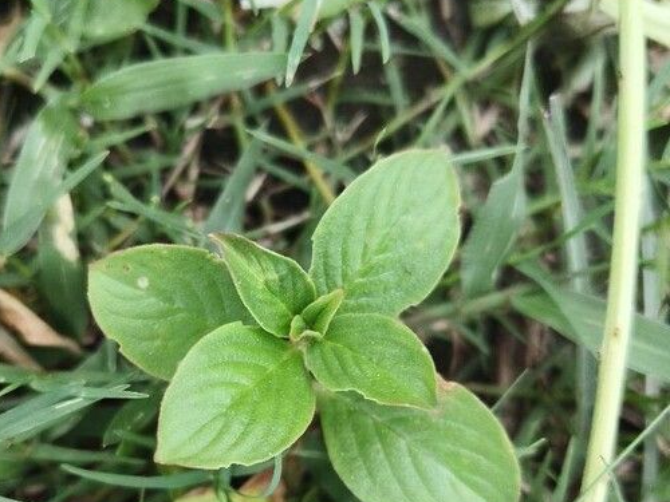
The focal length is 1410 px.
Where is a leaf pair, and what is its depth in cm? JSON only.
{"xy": [323, 340], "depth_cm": 25.2}
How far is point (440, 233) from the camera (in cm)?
24.5
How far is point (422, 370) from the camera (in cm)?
24.0
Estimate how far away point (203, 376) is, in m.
0.241
